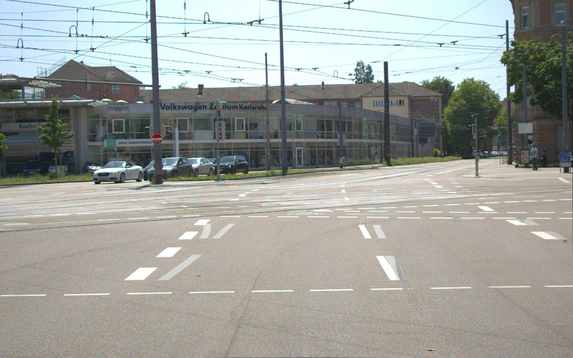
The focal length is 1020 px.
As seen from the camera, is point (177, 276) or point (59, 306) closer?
point (59, 306)

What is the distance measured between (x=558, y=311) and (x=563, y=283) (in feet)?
7.99

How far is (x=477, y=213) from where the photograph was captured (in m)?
25.1

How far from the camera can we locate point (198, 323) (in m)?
9.34

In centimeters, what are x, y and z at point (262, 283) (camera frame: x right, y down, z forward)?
(-27, 132, 1255)

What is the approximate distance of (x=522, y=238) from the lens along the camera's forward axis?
18.7 m

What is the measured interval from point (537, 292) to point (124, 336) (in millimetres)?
5226

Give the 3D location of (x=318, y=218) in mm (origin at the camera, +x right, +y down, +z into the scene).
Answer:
(767, 977, 23367)

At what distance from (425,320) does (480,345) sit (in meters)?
1.35

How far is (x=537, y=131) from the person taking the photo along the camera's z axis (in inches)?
2946

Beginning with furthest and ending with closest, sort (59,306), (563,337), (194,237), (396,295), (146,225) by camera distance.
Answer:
1. (146,225)
2. (194,237)
3. (396,295)
4. (59,306)
5. (563,337)

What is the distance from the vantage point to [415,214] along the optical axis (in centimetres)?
2440

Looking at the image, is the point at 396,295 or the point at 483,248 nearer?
the point at 396,295

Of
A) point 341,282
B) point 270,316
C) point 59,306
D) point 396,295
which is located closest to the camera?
point 270,316

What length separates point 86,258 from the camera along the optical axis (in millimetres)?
15671

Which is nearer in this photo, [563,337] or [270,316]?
[563,337]

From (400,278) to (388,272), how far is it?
667 millimetres

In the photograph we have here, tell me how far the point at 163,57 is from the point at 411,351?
160ft

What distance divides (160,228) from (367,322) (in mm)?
11747

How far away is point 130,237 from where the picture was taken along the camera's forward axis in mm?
19014

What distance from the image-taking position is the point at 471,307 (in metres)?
10.5

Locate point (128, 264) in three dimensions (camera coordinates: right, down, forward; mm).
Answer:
(-2267, 1285, 14866)

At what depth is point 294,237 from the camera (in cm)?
1904
